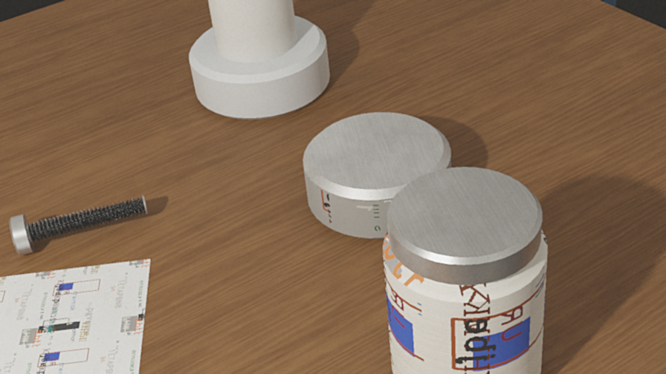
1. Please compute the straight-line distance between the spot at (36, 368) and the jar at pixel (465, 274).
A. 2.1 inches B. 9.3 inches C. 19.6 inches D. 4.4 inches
B
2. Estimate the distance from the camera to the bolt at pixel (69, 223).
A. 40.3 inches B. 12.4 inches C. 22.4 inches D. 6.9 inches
C
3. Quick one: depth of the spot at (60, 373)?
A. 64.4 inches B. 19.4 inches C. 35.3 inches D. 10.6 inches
B
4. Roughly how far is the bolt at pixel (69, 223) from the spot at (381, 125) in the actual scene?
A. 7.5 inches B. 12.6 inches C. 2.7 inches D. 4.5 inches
A
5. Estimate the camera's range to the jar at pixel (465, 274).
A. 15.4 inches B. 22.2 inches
A
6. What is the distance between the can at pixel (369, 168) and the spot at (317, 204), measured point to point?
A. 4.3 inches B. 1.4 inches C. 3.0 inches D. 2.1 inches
B
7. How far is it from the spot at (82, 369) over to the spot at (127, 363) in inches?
0.9 inches
